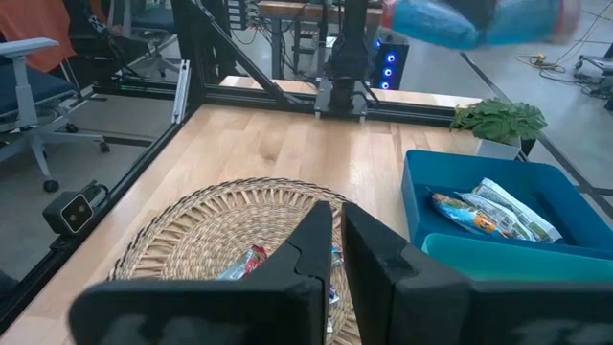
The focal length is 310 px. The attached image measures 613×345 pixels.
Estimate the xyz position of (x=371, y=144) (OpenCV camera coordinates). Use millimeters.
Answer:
(136, -62, 685)

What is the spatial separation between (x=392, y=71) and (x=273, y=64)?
1.226 m

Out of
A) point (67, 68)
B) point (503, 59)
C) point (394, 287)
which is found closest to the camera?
point (394, 287)

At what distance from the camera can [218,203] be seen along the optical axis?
1.623 ft

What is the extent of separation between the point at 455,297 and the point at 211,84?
0.850 meters

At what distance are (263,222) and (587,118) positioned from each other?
3.823 m

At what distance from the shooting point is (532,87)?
3599 millimetres

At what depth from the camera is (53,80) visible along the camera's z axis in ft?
5.639

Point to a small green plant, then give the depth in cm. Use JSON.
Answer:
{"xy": [498, 119], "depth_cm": 56.0}

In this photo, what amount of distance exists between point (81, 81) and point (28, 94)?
119.2 cm

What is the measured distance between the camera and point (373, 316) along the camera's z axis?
74 mm

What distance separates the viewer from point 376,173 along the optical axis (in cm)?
59.6

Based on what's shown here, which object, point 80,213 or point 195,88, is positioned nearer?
point 80,213

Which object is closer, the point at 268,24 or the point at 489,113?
the point at 489,113

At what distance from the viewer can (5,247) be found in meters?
1.371

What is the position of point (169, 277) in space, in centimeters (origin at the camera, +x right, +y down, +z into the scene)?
(-17.0, 12.7, 37.5)

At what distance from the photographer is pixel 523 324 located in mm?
36

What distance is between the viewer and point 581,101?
3.366 metres
